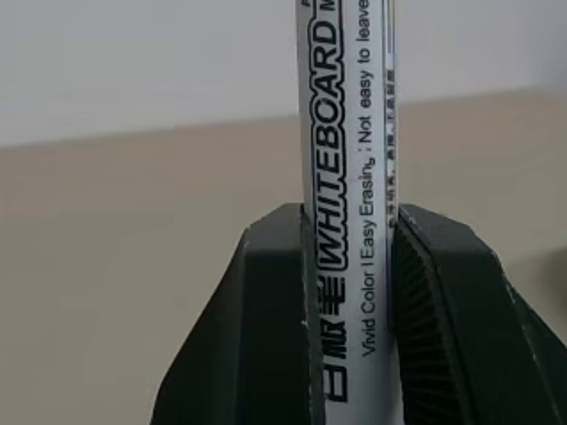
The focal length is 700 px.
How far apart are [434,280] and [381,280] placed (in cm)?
1.6

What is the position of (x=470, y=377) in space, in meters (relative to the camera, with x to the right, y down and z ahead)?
(0.017, 0.015, 0.063)

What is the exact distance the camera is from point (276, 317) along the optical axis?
0.067m

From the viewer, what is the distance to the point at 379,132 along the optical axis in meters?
0.085

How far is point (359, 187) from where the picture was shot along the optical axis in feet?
0.282

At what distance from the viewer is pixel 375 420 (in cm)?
9.0

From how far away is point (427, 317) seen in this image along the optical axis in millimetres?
72

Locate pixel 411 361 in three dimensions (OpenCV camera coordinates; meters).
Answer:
(0.014, 0.016, 0.076)

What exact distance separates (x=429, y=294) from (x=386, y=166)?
0.80 inches

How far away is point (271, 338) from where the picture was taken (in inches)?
2.57

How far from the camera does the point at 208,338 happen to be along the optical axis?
0.225 feet

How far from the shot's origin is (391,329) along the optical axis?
0.293ft

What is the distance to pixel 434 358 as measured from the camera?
0.068 meters

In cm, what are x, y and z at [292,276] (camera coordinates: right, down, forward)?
(0.1, 0.6, 7.1)
